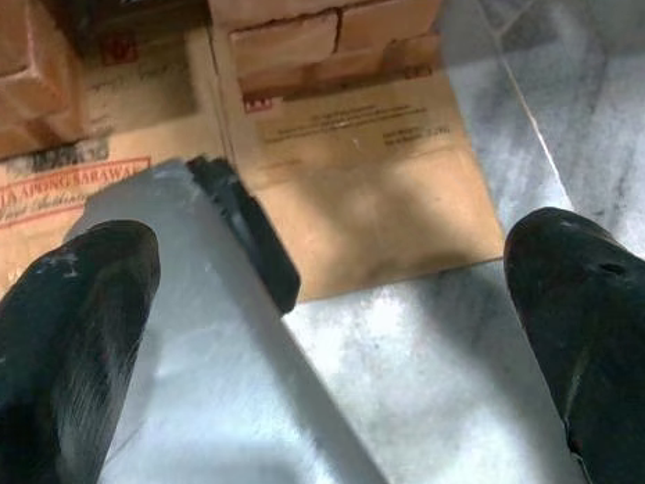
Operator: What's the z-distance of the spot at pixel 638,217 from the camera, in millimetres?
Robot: ~578 mm
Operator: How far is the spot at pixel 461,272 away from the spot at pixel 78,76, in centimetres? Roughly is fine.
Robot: ~44 cm
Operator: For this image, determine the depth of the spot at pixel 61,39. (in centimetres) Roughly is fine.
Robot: ~54 cm
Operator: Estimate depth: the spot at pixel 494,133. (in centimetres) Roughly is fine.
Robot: ~60 cm
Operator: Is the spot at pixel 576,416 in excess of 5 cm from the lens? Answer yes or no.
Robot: Yes
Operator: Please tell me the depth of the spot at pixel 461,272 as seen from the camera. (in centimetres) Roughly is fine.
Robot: ~55 cm
